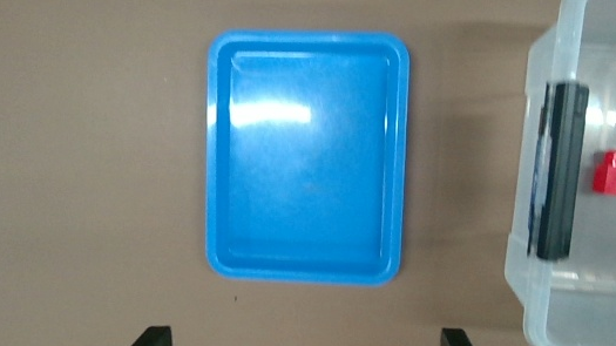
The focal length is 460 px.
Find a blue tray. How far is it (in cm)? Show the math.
Position in the image: (305, 136)
Endpoints: (304, 280), (309, 32)
Size in the image = sqrt((309 - 304)^2 + (280 - 32)^2) = 248 px
Actual size ≈ 33.2 cm
Depth = focal length * actual size / size in the image = 460 * 33.2 / 248 = 61.6 cm
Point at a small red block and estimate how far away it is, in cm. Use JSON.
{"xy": [614, 175], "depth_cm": 57.3}
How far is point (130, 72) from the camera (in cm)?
63.4
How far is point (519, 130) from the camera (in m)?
0.61
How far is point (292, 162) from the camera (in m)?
0.63
